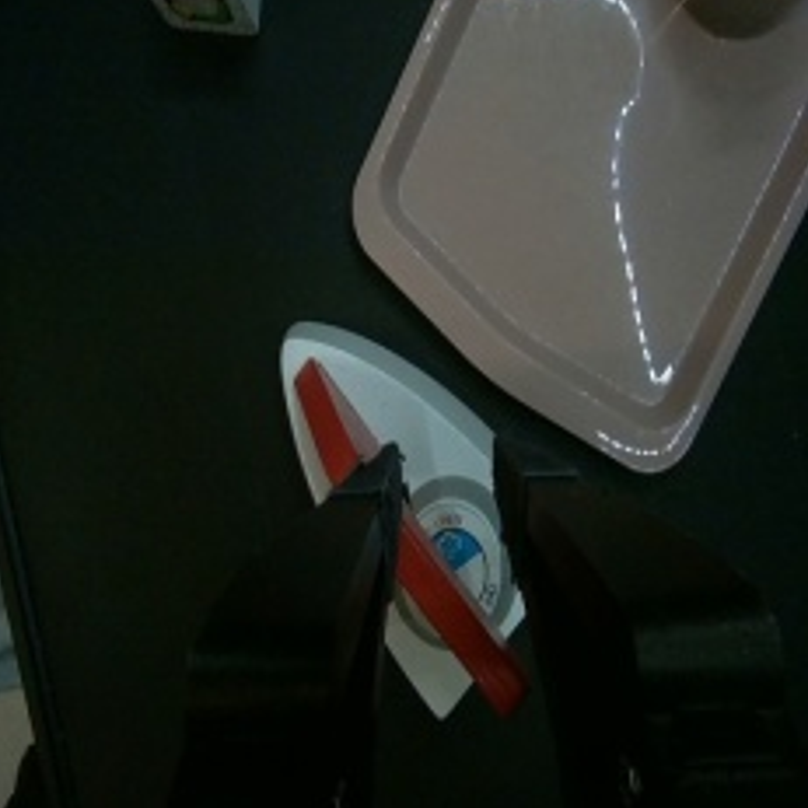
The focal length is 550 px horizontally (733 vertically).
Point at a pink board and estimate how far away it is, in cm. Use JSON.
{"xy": [596, 194], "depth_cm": 21.5}
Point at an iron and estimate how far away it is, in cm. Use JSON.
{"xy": [417, 438], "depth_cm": 18.8}
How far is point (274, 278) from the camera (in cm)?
22.0
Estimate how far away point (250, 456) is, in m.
0.219
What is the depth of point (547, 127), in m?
0.217
